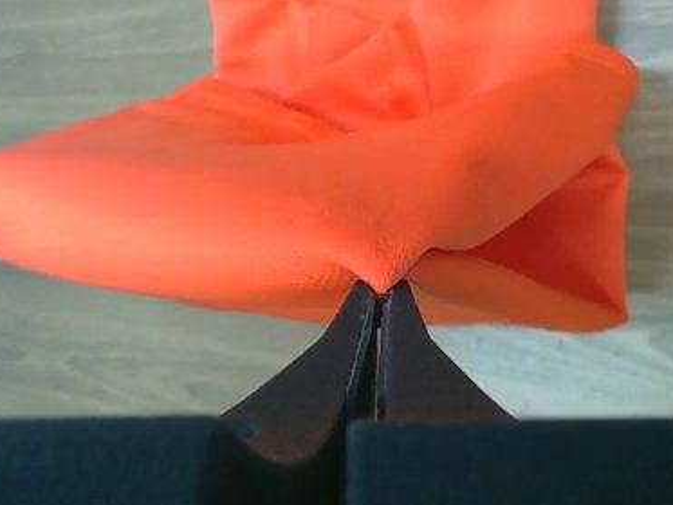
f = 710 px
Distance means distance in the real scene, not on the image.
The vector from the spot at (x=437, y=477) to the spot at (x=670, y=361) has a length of 30.6 cm.
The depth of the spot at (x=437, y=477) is 3.3 cm.
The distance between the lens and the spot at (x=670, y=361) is 30.1 cm.
